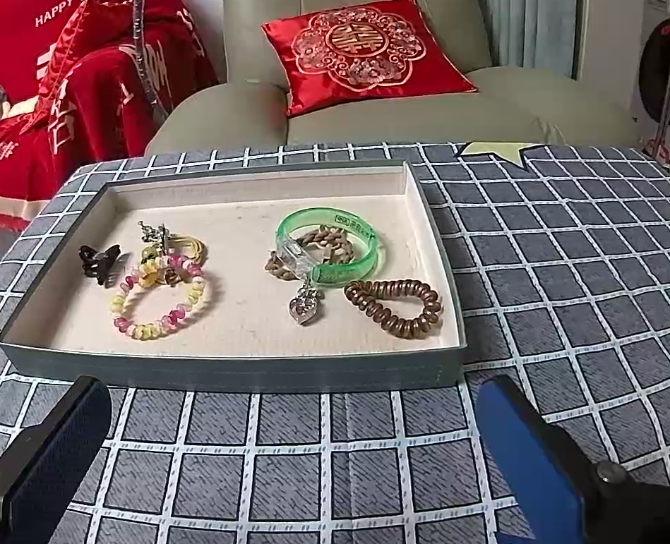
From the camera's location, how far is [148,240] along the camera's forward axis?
34.6 cm

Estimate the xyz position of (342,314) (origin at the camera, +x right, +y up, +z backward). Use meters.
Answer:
(0.005, -0.027, -0.278)

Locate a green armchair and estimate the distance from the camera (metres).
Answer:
(347, 58), 0.865 metres

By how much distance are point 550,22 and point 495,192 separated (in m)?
0.919

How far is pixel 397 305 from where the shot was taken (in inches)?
11.13

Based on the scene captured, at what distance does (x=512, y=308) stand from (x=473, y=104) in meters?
0.633

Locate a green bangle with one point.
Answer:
(330, 247)

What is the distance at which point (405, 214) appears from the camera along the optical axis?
1.202 feet

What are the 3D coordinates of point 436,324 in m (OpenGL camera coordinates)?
(0.064, -0.033, -0.266)

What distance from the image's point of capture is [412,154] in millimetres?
458

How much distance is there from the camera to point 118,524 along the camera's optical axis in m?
0.172

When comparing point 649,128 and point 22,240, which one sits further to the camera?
point 649,128

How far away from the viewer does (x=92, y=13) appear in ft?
2.603

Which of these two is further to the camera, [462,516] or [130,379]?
[130,379]

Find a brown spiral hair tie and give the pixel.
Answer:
(396, 306)

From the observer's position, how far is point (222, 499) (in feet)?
0.617

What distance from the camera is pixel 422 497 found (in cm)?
18.7

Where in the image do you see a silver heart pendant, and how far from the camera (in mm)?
(303,306), 280 mm

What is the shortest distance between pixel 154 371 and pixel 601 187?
449mm

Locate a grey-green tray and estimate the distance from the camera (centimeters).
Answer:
(233, 370), 22.0 centimeters

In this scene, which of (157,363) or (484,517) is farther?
(157,363)
